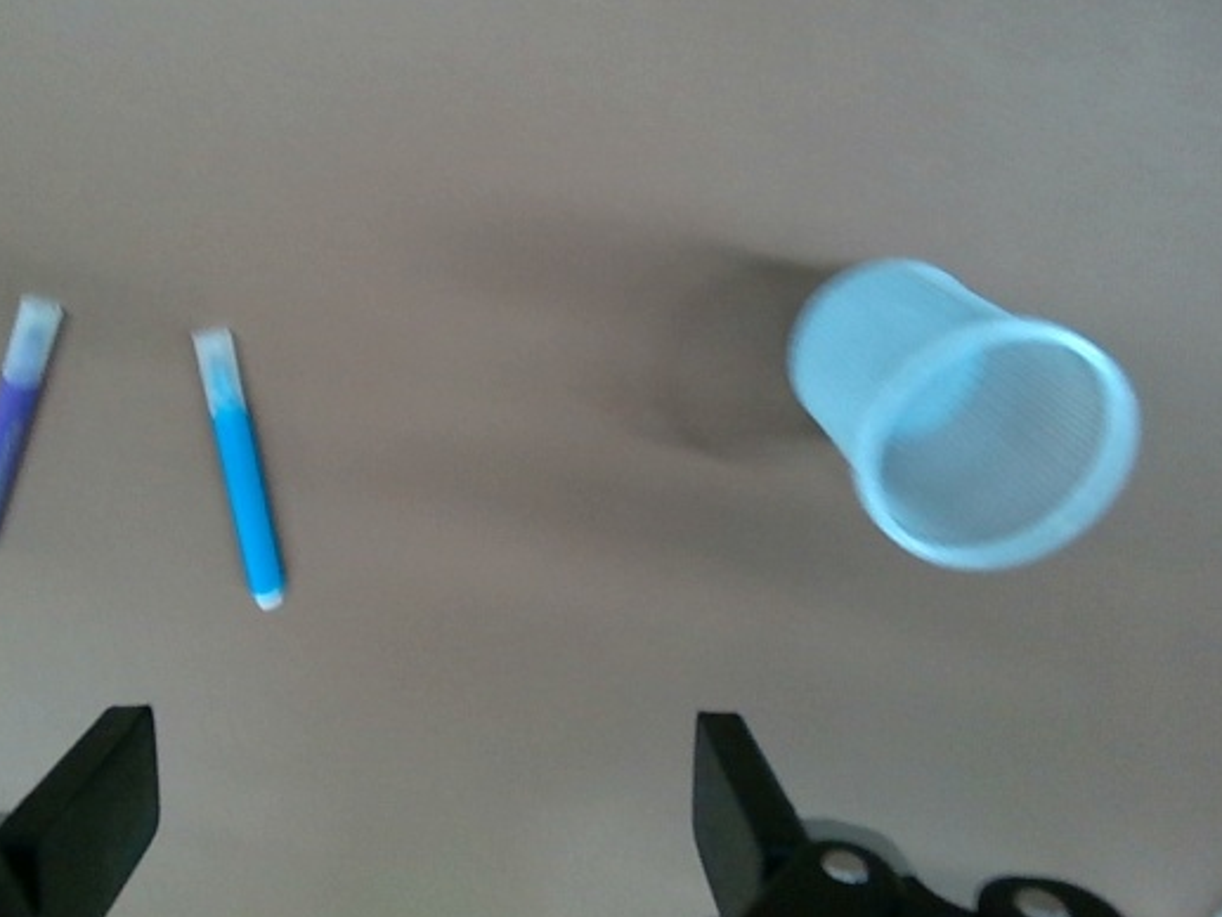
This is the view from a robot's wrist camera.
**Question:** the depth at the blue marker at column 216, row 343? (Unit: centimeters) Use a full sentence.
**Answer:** In camera coordinates, the blue marker at column 216, row 343 has a depth of 38.9cm.

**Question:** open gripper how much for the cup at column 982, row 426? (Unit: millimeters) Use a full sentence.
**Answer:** To fit around the cup at column 982, row 426, the fingers should spread 84mm.

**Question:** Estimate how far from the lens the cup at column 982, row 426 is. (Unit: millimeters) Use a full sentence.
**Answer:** The cup at column 982, row 426 appears at a camera distance of 375mm.

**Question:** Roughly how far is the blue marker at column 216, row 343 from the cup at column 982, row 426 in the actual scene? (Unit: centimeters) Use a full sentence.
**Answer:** The distance separating the blue marker at column 216, row 343 and the cup at column 982, row 426 is roughly 32.2cm.

